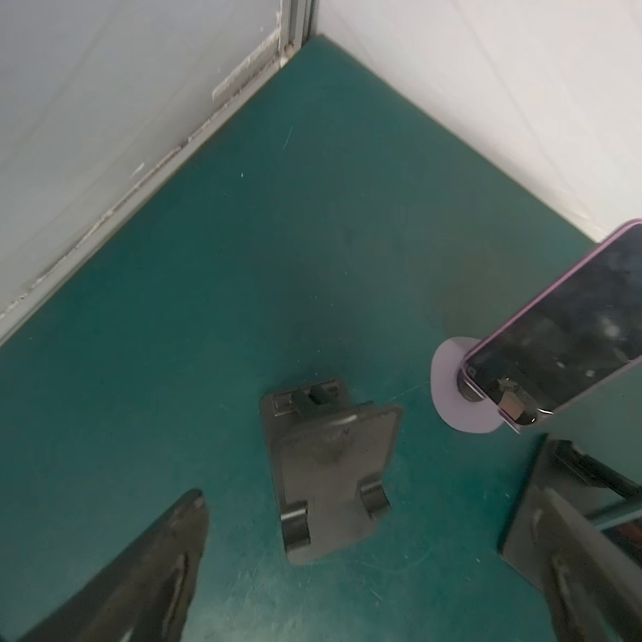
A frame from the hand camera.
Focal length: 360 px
gripper tip distance to the purple-cased phone located at 593,322 ... 0.206 m
